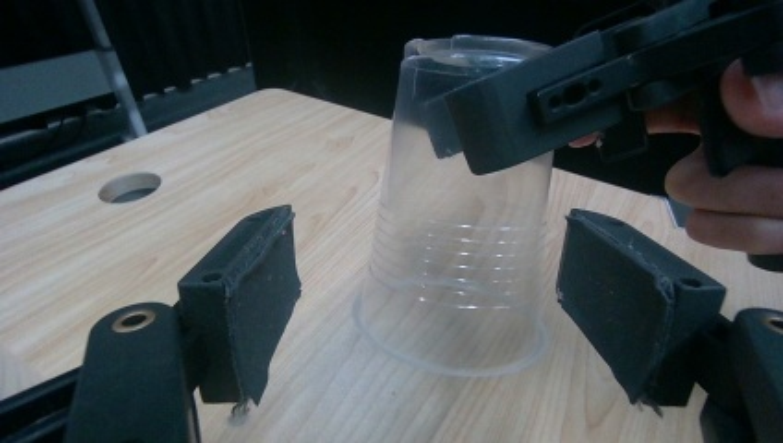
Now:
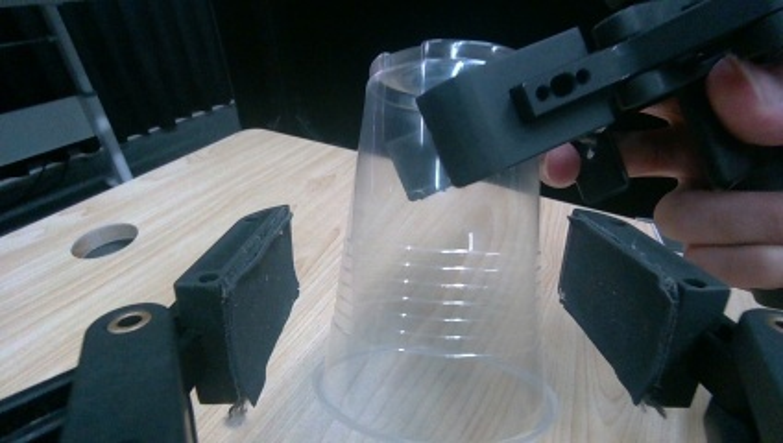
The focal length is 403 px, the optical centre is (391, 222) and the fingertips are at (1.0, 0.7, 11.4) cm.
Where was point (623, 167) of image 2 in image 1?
[645, 131]
